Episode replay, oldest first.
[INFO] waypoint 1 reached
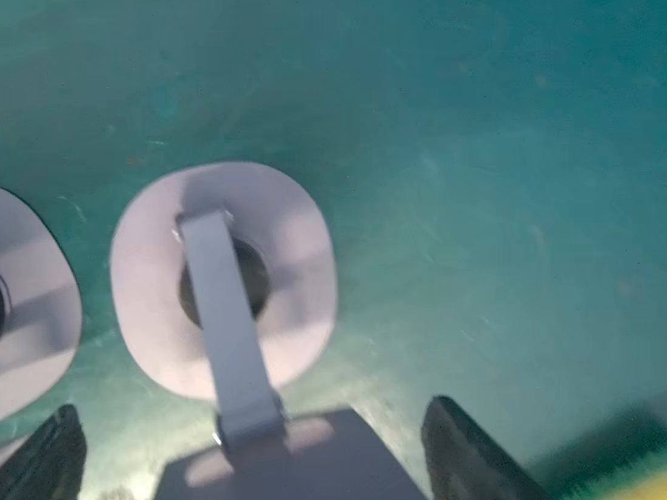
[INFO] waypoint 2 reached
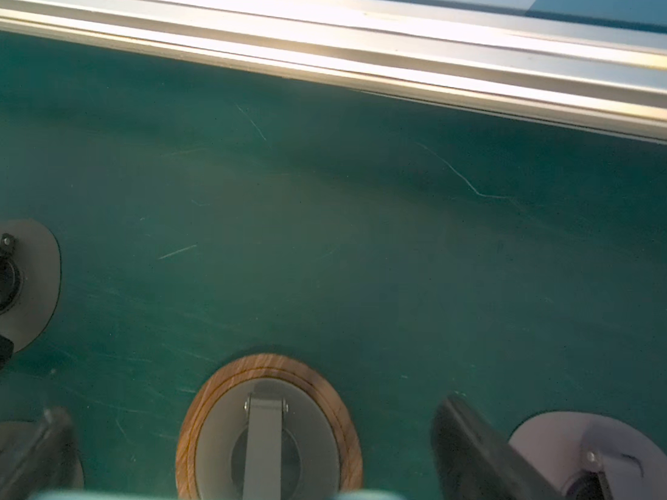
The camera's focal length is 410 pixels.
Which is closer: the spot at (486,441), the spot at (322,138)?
spot at (486,441)
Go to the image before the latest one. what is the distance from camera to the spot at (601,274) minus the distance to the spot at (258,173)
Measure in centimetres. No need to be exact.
4
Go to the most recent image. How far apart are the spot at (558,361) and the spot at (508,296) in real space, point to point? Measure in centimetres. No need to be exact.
4
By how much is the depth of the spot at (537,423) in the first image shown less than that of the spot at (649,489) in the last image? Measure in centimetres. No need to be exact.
5
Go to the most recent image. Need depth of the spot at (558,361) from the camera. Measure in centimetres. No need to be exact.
25
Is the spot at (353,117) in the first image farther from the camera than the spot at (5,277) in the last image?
No.
